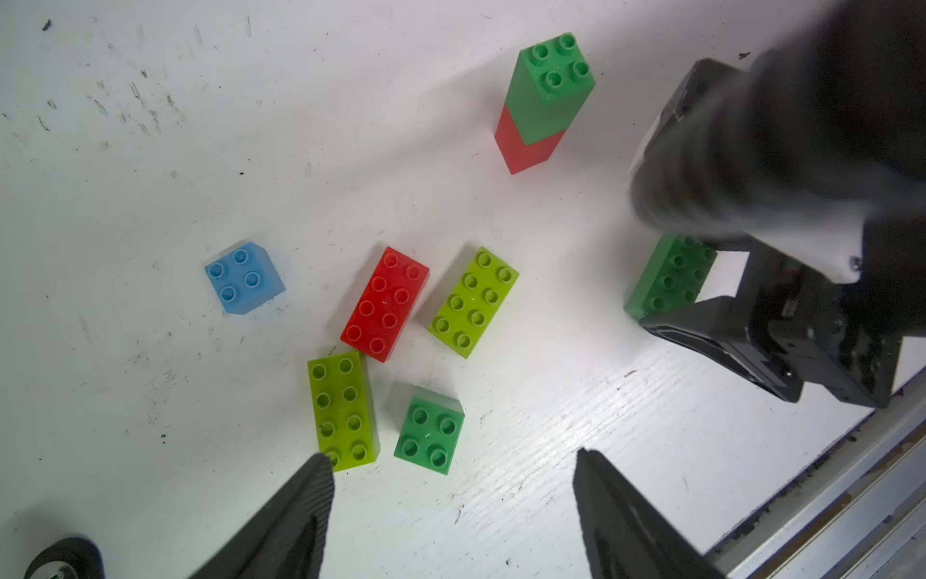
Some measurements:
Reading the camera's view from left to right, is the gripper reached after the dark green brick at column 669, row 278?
No.
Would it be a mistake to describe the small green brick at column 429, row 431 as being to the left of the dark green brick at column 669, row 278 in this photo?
No.
